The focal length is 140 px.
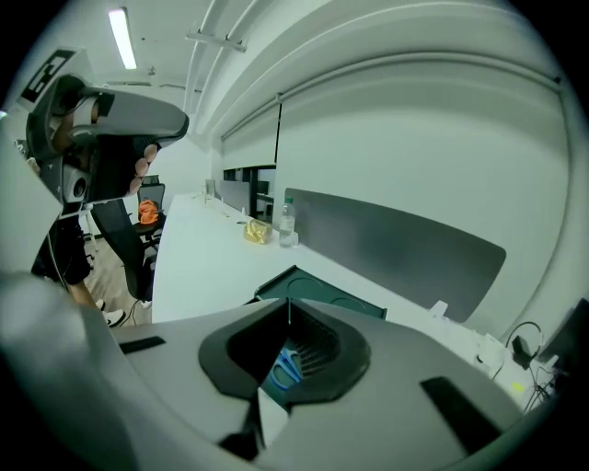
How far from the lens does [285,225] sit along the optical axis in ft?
1.922

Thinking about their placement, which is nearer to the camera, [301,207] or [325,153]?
[301,207]

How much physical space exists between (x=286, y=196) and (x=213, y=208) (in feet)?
3.024

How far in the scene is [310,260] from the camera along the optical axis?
0.547 meters

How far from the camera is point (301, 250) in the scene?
24.42 inches

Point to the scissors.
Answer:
(287, 366)

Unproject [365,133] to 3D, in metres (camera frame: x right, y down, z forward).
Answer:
(0.361, -0.492, 0.559)

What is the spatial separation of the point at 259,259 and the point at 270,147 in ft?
3.564

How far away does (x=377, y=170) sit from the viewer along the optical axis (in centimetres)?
56.5

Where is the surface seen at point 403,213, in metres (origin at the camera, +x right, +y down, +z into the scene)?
(0.297, -0.050, 0.315)

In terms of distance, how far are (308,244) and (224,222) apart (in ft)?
2.008

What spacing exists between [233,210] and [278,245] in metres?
0.769

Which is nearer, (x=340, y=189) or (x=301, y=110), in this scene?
(x=340, y=189)

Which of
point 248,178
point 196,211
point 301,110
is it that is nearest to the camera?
point 301,110

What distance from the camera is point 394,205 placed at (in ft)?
1.772

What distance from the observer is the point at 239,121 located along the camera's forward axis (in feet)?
4.853

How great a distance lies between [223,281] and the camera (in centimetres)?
38.8

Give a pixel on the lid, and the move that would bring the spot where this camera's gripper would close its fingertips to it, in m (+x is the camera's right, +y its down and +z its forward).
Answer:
(317, 295), offset (0.059, 0.087, 0.180)

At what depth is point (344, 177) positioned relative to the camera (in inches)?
27.58
